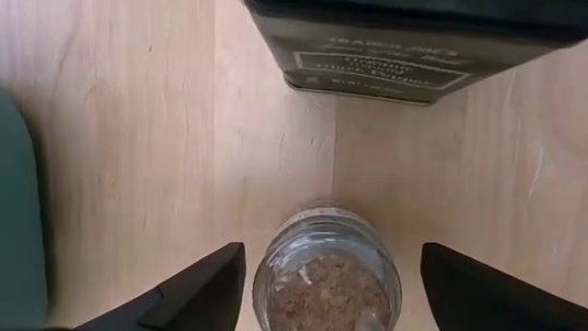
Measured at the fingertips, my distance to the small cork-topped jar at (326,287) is 3 cm.
